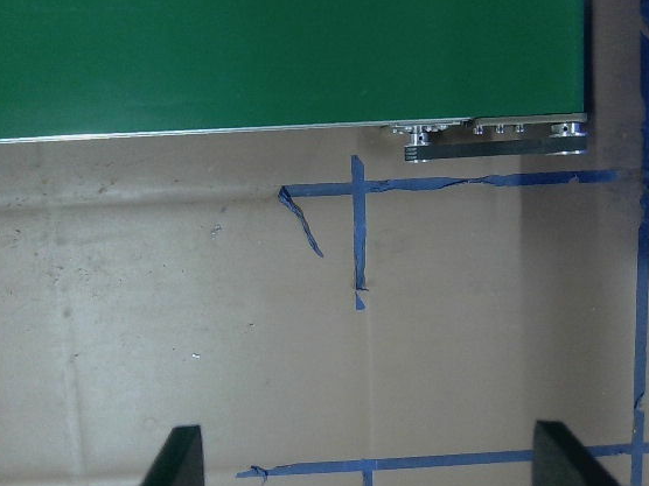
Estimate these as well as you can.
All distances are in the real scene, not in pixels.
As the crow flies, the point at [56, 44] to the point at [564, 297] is 0.434m.
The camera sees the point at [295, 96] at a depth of 0.366m.
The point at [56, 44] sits 0.360m from the camera.
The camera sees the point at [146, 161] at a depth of 0.439m.
